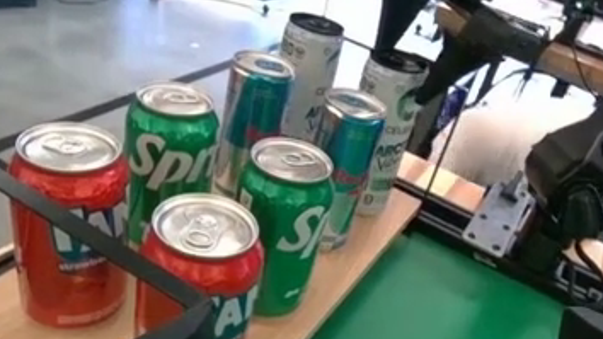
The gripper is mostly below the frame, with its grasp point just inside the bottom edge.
Measured against the claw, the can at pixel [285, 191] lies left.
Moving straight along its axis, the tool tip reaches the level of the can at pixel [285, 191] after 245 millimetres.
